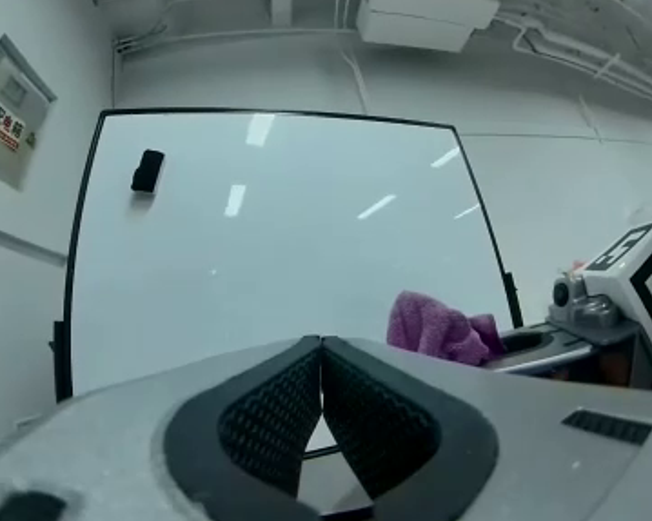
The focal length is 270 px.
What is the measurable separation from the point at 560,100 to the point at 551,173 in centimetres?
106.9

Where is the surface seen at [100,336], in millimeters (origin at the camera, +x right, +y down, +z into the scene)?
(-473, 185, 491)

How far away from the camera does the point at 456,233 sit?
0.798 meters

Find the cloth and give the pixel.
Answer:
(444, 329)

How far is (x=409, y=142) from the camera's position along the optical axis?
2.729 feet

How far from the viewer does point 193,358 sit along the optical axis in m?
0.546

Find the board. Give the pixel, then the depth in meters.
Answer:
(284,253), 0.645 meters

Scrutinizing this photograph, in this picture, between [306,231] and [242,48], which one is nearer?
[306,231]

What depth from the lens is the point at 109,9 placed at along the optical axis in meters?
1.026

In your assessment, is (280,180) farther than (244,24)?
No

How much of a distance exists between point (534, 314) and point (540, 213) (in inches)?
29.09

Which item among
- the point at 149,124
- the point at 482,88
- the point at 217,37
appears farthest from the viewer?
the point at 482,88

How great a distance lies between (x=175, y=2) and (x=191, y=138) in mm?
1616

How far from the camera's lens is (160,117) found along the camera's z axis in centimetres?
61.6

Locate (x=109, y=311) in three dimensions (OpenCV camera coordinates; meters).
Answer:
(-0.461, 0.130, 0.507)

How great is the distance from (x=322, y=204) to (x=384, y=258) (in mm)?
216

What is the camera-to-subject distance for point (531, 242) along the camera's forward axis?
1685 millimetres

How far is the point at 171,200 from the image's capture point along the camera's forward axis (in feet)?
1.932

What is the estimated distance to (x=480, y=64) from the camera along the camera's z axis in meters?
1.901
